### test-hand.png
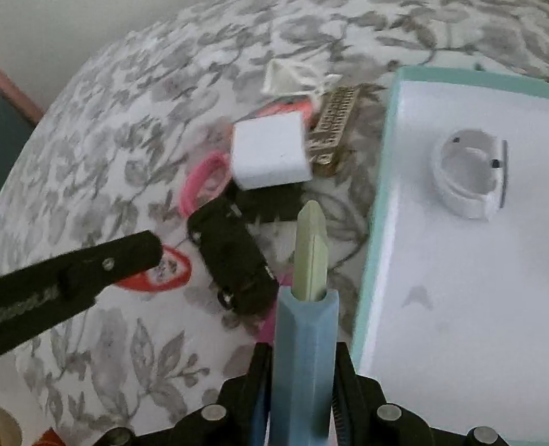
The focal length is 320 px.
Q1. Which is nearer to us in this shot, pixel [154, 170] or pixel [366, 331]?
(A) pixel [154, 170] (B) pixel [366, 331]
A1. (B)

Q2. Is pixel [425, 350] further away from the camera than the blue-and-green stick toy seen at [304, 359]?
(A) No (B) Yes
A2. (B)

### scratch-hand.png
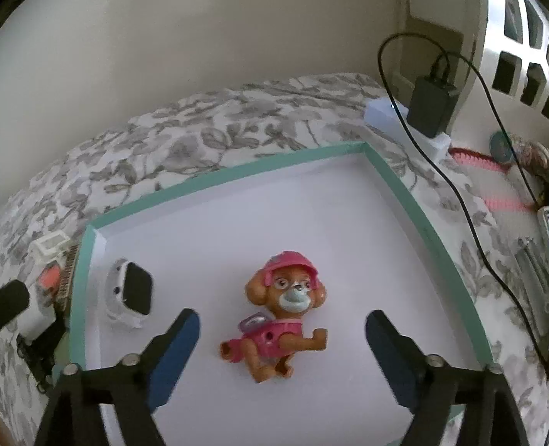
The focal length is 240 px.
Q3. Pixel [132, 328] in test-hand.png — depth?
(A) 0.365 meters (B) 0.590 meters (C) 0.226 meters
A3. (C)

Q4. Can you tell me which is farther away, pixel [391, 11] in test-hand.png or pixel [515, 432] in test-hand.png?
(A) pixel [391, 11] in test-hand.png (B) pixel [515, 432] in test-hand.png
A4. (A)

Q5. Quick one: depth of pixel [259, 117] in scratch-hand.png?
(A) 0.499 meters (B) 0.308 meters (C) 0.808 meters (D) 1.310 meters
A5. (B)

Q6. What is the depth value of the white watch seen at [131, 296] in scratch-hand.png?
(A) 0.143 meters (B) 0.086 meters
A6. (A)

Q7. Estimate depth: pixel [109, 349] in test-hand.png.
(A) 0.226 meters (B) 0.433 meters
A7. (A)

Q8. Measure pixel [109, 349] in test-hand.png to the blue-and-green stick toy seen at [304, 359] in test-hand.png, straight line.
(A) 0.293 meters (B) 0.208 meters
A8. (B)

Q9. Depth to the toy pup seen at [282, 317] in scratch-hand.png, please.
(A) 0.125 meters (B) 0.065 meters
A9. (A)

